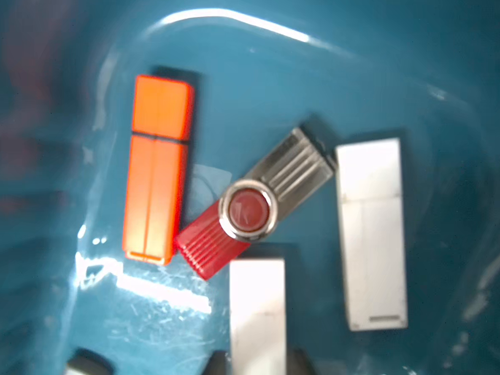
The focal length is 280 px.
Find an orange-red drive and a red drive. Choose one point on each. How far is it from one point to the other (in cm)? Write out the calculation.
Orange-red drive: pixel (165, 97), depth ≈ 8.5 cm
Red drive: pixel (294, 169), depth ≈ 8.4 cm
Difference in the image plane ≈ 4.4 cm
Depth difference = 8.5 − 8.4 = 0.1 cm
Distance = √(difference in the image plane² + depth difference²) = √(4.4² + 0.1²) = 4.4 cm
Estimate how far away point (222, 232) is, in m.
0.089
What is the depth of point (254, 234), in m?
0.087
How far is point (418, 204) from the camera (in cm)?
9.0
